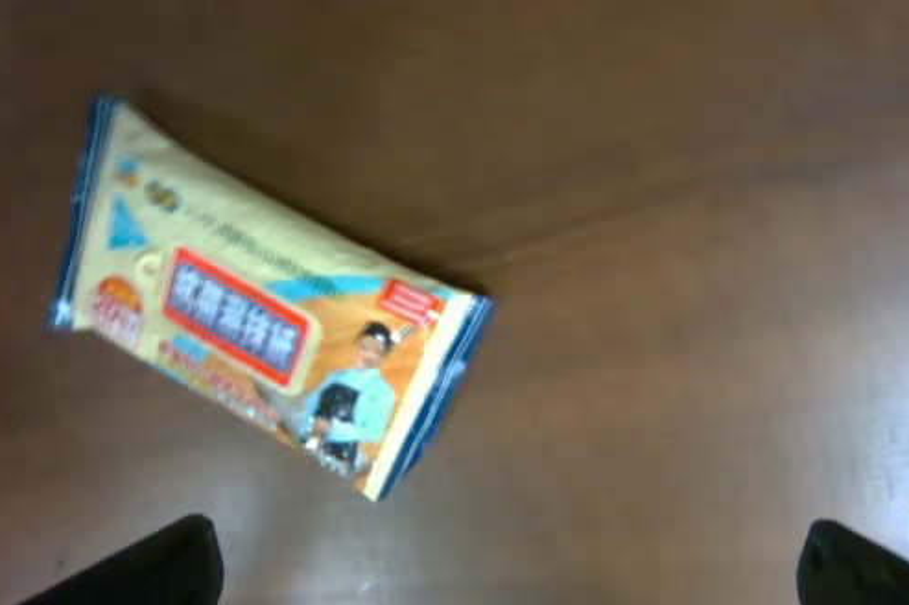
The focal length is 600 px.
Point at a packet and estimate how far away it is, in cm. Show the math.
Pixel: (310, 332)
Opposite edges: (74, 207), (445, 405)
Apparent span = sqrt((445 - 74)**2 + (405 - 207)**2) = 421 px
Actual span ~ 23.1 cm
Distance = focal length * actual span / apparent span = 600 * 23.1 / 421 = 32.9 cm
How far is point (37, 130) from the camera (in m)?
0.348
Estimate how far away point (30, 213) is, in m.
0.367
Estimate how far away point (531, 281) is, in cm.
30.3
